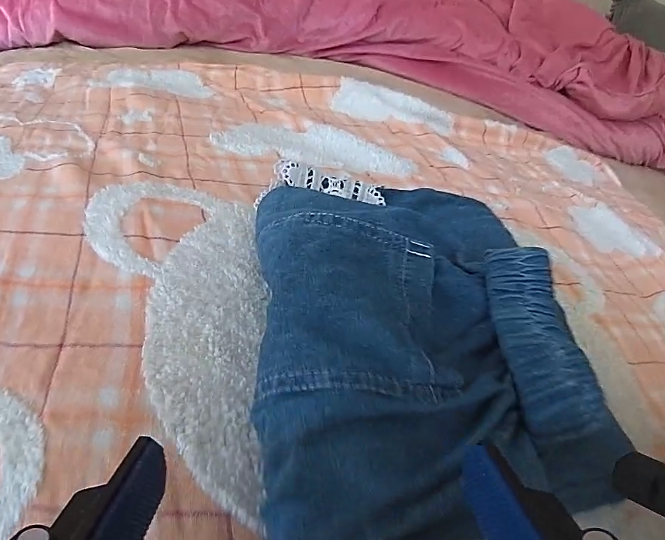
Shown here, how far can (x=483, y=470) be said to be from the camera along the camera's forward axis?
96mm

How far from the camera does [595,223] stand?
441 mm

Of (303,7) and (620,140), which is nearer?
(303,7)

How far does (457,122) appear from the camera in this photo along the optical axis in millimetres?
531

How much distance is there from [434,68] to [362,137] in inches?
15.27

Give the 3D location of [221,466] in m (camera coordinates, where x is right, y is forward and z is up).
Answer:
(-0.041, 0.156, -0.072)

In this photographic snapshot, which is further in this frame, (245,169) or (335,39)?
(335,39)

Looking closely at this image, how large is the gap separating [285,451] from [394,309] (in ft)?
0.224

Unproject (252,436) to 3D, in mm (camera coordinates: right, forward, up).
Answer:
(-32, 171, -65)

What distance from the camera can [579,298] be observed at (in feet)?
1.035

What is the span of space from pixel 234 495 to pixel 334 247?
0.349 feet

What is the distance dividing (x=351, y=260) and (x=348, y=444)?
0.084 metres

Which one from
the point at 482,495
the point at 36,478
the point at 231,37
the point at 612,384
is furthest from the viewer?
the point at 231,37

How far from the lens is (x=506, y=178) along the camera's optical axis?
17.91 inches

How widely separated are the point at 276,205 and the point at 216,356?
85mm

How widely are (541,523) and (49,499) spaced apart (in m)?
0.154

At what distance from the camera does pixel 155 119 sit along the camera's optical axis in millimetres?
386

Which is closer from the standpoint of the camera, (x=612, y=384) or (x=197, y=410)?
(x=197, y=410)

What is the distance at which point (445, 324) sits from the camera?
0.586 feet

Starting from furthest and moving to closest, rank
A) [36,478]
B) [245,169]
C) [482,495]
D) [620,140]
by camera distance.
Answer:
[620,140], [245,169], [36,478], [482,495]

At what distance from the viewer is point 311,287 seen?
0.565 feet

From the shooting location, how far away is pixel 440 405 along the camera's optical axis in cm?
13.8

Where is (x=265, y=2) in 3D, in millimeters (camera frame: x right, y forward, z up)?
(-104, 665, 444)
